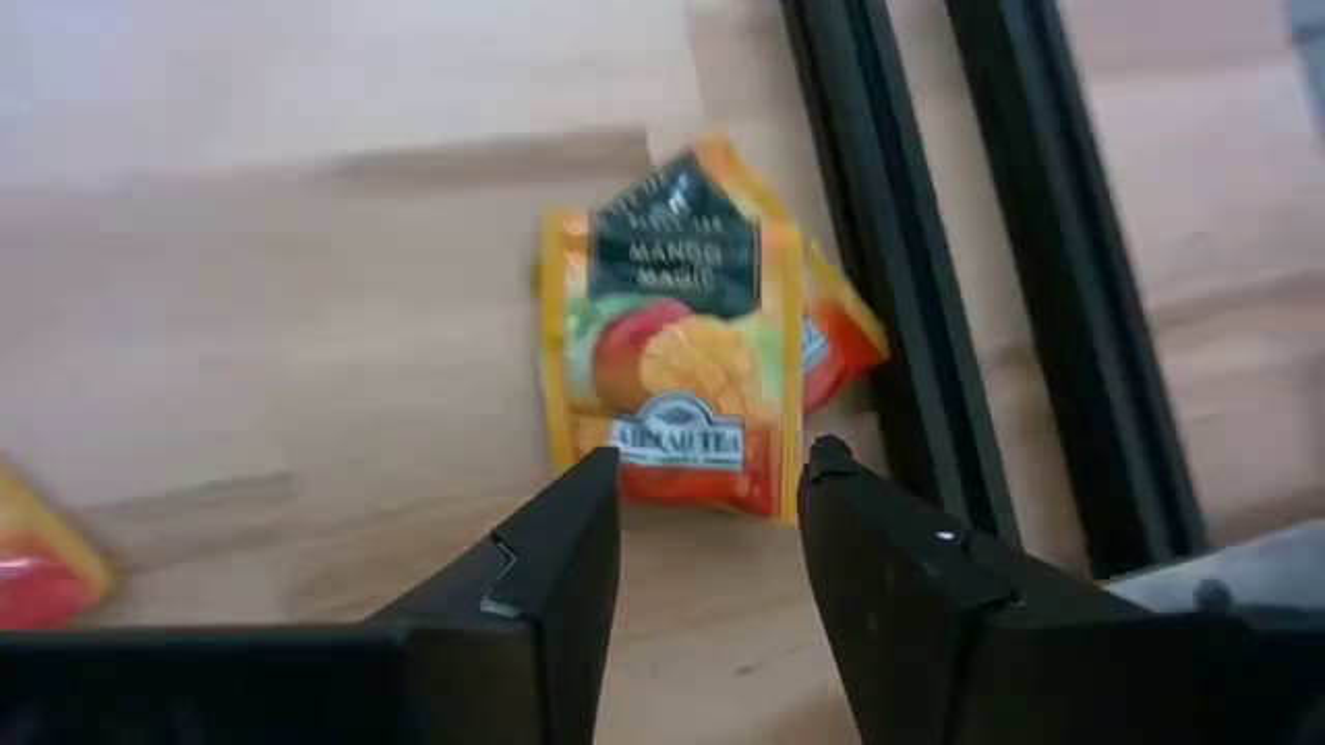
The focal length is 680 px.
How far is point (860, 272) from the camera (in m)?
0.197
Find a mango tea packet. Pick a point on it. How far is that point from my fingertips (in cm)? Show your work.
Where the fingertips would meet: at (726, 487), depth ~ 10.9 cm
Mango tea packet: at (673, 330), depth ~ 17.6 cm
Ahead = object depth - fingertip depth = 17.6 - 10.9 = 6.7 cm
Right of the fingertips ~ -0.7 cm
Down from the fingertips ~ -2.9 cm
Distance = sqrt(ahead**2 + right**2 + down**2) = sqrt(6.7**2 + (-0.7)**2 + (-2.9)**2) = 7.3 cm
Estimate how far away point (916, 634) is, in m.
0.069
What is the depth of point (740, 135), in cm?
20.1
